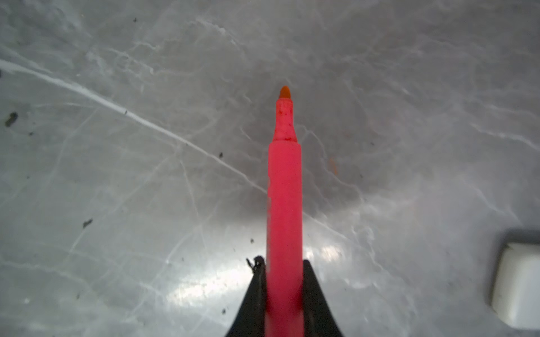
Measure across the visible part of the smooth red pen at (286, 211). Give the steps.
Physical size ≈ 1.4 cm
Edges: (267, 211), (301, 211)
Size in the image = 301 - 267 = 34 px
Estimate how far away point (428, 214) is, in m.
0.135
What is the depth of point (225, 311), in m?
0.134
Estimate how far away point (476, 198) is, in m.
0.136
